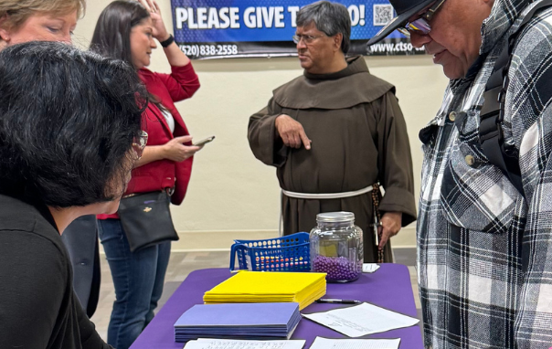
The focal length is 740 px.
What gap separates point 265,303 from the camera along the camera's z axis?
6.57 feet

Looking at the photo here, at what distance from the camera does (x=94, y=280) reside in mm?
2400

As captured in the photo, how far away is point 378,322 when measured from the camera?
6.34 ft

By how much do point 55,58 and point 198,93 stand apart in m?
4.99

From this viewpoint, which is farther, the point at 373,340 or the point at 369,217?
the point at 369,217

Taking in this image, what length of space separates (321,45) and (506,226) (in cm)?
208

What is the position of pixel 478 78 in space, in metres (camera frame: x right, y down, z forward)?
(0.37, -0.18, 1.34)

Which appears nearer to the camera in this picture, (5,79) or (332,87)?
(5,79)

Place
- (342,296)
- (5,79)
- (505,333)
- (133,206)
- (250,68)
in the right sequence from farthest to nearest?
(250,68) > (133,206) > (342,296) > (505,333) > (5,79)

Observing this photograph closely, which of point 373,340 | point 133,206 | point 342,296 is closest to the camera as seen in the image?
point 373,340

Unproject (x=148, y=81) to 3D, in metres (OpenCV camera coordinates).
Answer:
(-0.55, -0.40, 3.29)

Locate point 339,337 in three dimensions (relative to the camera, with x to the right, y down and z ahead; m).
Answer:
(0.16, 0.41, 1.85)

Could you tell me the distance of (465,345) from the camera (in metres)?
1.30

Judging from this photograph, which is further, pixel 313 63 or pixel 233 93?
pixel 233 93

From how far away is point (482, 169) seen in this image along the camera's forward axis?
1247 mm

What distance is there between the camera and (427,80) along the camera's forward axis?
5888mm

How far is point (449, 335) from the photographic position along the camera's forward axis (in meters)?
1.33

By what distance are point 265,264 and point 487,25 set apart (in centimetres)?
134

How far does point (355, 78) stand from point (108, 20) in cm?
104

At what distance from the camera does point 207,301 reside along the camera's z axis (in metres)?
2.10

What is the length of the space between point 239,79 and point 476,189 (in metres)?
4.81

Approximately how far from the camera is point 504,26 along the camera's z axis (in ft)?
4.17

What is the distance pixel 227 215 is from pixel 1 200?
5.10m
